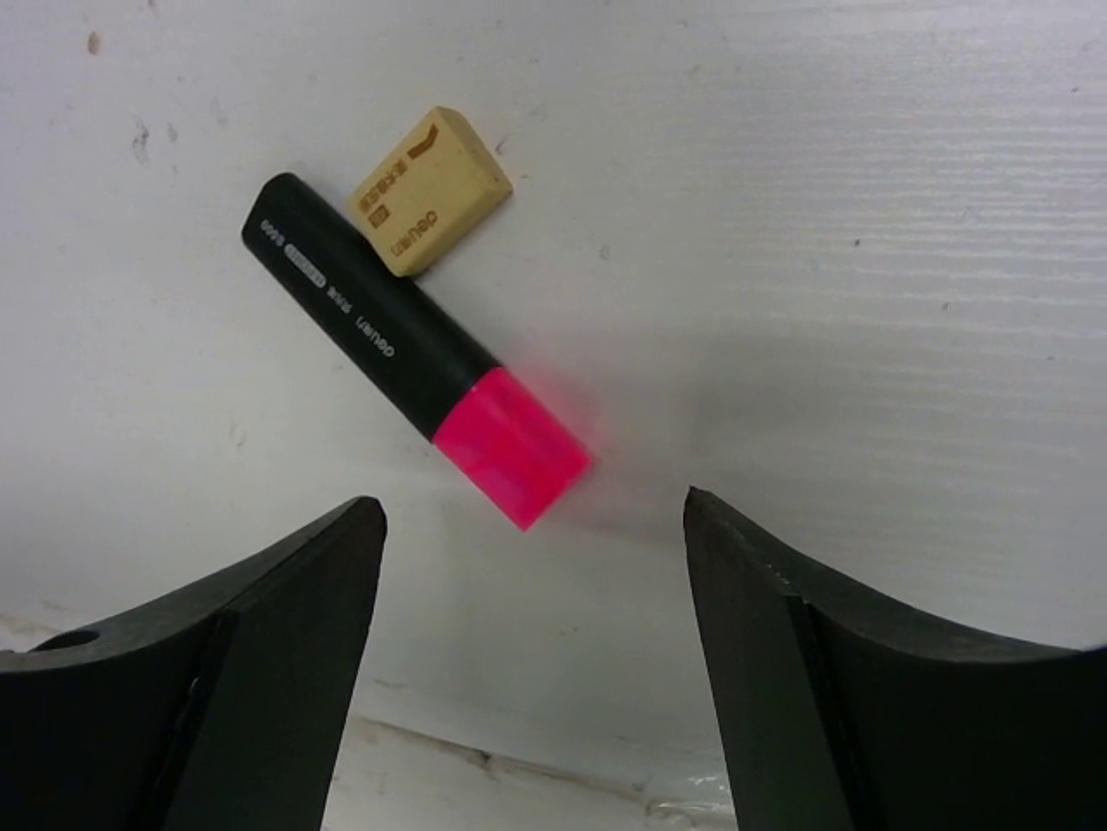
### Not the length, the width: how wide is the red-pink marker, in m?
0.024

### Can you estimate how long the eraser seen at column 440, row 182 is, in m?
0.034

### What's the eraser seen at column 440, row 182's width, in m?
0.023

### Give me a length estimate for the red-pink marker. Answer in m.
0.104

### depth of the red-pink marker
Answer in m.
0.160

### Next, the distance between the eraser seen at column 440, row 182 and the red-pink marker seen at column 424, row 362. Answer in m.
0.040

